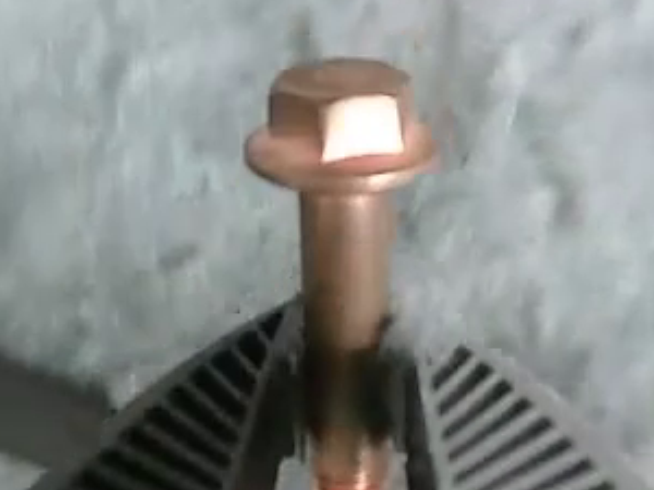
Estimate how far from the lens the copper bolt seen at (341, 142) is. [millimetres] Answer in a sentence. From where the picture was taken, the copper bolt seen at (341, 142) is about 107 mm away.
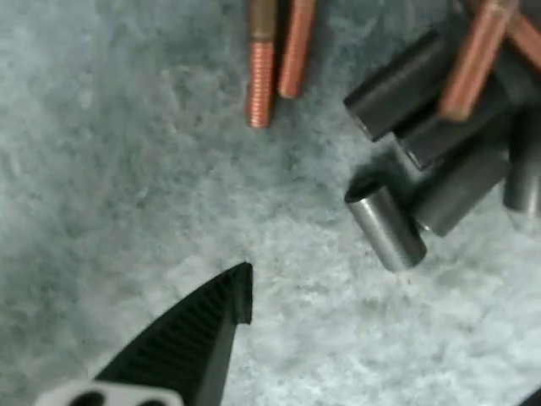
Estimate how far from the lens the spot at pixel (389, 147) is. [millimetres] Answer in a sentence. From where the picture was taken, the spot at pixel (389, 147) is about 140 mm away.
